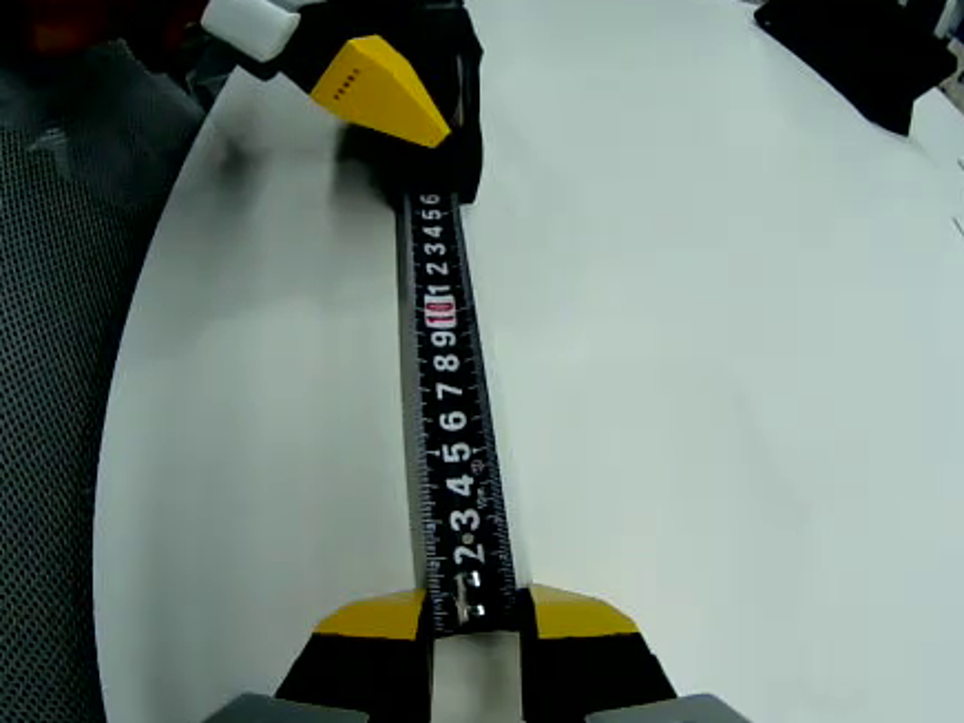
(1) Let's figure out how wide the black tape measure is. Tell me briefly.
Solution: 2.2 centimetres wide.
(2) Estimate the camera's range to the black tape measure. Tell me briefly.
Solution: I'd say 12.4 centimetres.
